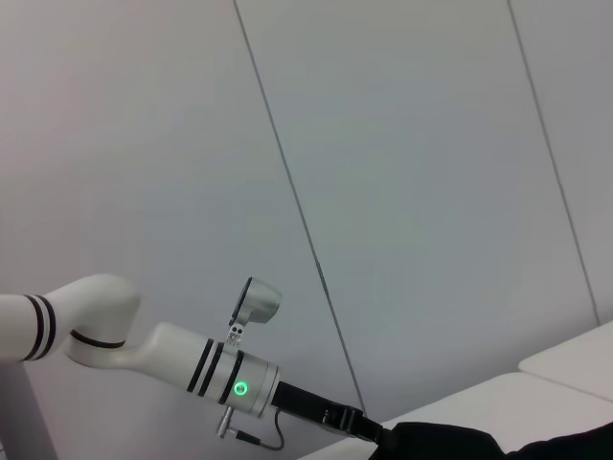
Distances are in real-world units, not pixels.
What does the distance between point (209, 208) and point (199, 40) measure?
22.0 cm

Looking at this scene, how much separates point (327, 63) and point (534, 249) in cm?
41.7

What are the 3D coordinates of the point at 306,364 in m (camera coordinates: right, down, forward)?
(-0.008, 0.188, 0.828)

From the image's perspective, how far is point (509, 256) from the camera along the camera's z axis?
879 mm

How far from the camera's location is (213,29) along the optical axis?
769 mm

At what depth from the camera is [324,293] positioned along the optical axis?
82.8 cm

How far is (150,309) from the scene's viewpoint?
77.2 centimetres

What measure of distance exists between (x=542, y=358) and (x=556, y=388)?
10.5 cm

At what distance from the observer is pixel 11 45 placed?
0.719 m

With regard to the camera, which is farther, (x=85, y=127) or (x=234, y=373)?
(x=85, y=127)

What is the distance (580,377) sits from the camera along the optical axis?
730 millimetres

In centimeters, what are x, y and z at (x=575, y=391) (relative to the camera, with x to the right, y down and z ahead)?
(31.3, 18.9, 69.8)

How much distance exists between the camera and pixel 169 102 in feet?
2.500

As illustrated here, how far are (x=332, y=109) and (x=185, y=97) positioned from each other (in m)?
0.201

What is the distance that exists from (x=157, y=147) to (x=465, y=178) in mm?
441

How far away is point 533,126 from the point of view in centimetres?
87.3

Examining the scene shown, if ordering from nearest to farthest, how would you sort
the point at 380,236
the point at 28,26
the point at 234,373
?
1. the point at 234,373
2. the point at 28,26
3. the point at 380,236

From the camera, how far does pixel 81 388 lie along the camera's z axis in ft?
2.518

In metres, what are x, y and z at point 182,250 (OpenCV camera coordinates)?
(-0.174, 0.024, 0.778)

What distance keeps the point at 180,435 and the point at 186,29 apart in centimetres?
54.1

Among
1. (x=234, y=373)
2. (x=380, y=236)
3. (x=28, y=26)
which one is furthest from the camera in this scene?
(x=380, y=236)

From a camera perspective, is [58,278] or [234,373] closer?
[234,373]
